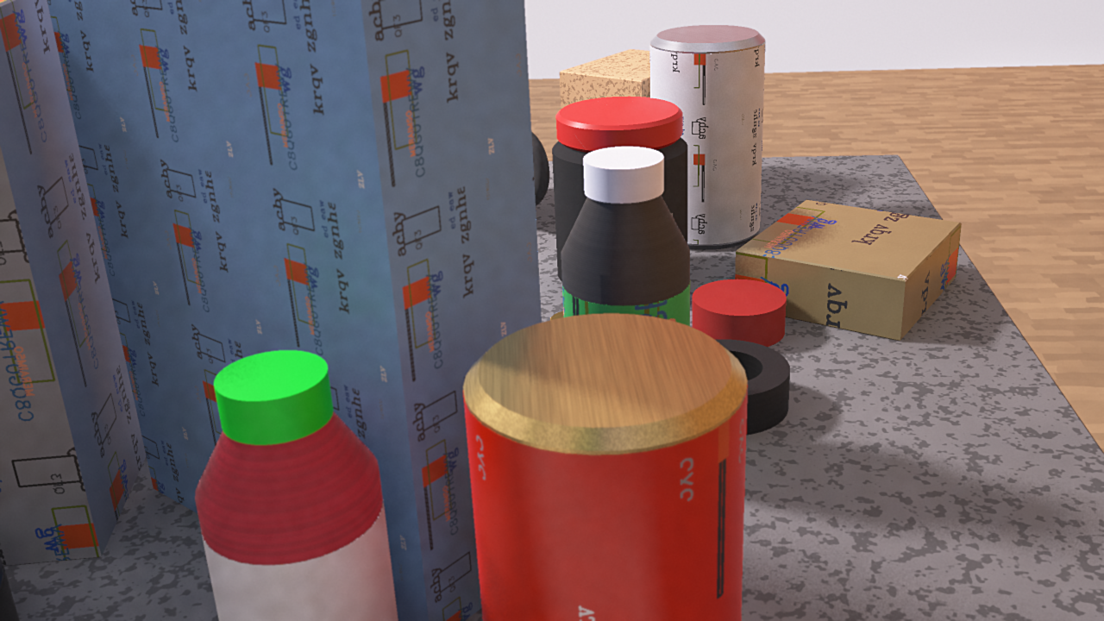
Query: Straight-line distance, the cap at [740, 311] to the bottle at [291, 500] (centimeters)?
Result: About 29.9 centimetres.
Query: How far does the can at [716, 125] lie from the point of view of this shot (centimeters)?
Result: About 64.2 centimetres.
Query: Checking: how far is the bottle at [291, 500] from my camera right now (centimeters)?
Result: About 29.7 centimetres.
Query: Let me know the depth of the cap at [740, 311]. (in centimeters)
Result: About 54.6 centimetres.
